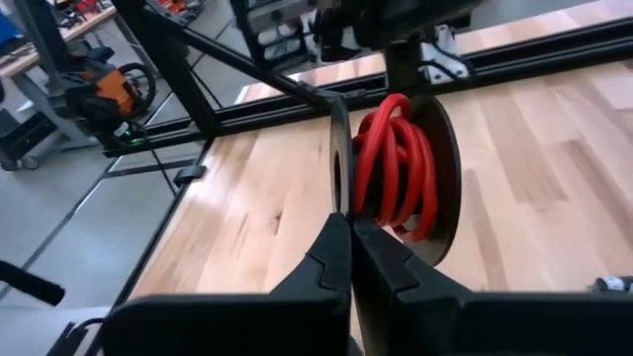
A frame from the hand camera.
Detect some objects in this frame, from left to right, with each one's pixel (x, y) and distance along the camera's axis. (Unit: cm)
red cable: [389, 131], 11.7 cm
wooden workbench: [547, 163], 34.0 cm

